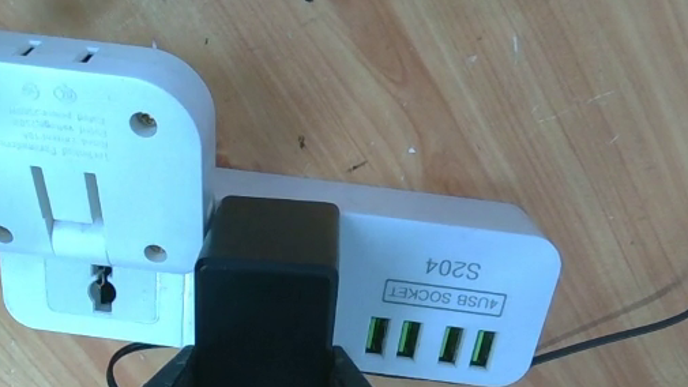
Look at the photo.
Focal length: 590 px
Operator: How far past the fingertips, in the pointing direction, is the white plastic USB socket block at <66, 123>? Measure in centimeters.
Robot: 2.6 cm
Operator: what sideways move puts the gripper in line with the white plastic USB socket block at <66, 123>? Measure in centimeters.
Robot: left: 4.2 cm
